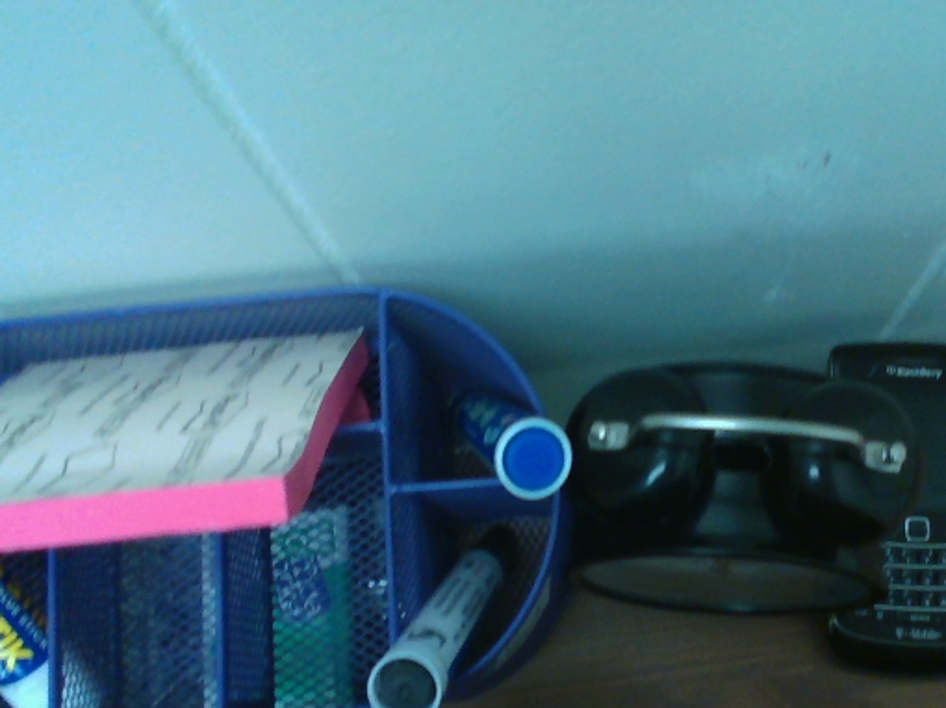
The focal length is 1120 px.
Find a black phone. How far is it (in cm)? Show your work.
Location: (943, 612)
Opposite edges: (918, 343), (918, 664)
Size in pixels = 664 − 343 = 321 px
Physical size ≈ 10.2 cm
Distance = focal length × physical size ÷ size in pixels = 1120 × 10.2 ÷ 321 = 35.6 cm
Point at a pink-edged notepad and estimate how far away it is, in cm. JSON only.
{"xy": [191, 440], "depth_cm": 26.4}
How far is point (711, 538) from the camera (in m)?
0.280
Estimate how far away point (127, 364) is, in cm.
30.5
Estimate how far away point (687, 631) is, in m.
0.371
